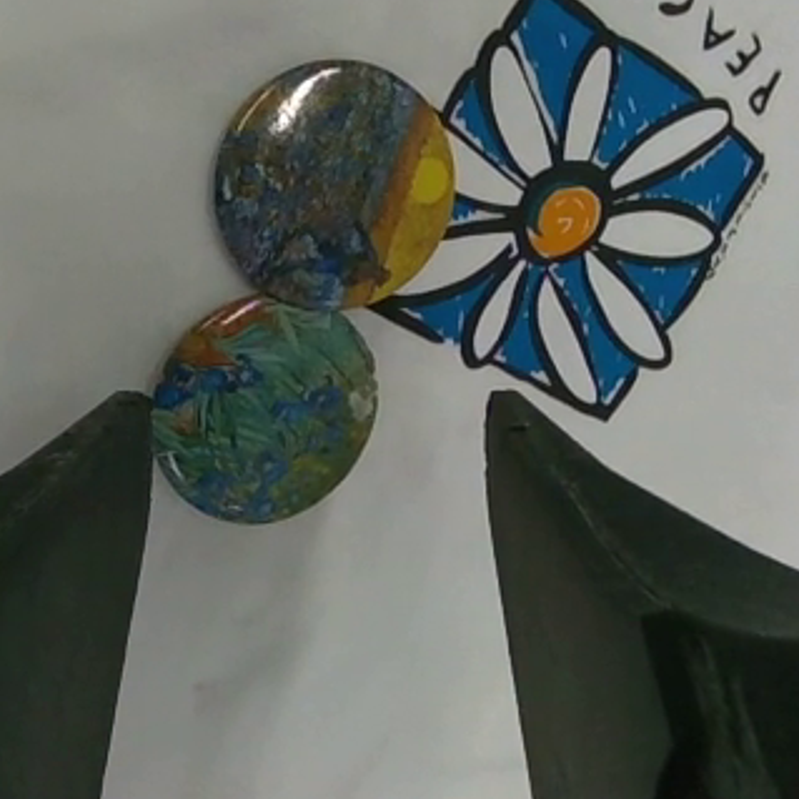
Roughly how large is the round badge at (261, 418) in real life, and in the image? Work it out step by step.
True span ≈ 4.1 cm
Edges: (242, 521), (282, 307)
Apparent span = √((282 - 242)² + (521 - 307)²) = 218 px
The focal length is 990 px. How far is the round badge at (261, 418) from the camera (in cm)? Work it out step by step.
Distance from the camera = focal length × true span / apparent span = 990 × 4.1 / 218 = 18.6 cm
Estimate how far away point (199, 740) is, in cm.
19.9
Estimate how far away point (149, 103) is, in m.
0.160
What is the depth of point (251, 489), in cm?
18.1
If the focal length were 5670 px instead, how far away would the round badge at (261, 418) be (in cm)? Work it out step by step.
Distance from the camera = focal length × true span / apparent span = 5670 × 4.1 / 218 = 106.6 cm
